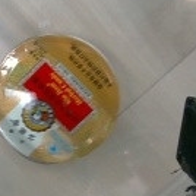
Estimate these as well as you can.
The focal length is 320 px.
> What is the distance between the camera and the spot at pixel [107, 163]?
0.207 m
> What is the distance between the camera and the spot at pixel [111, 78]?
0.170 m
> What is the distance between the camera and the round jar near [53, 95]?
0.165 m
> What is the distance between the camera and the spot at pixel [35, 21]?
0.187 m
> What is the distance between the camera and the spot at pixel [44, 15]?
0.187 m
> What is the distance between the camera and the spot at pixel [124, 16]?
0.194 m
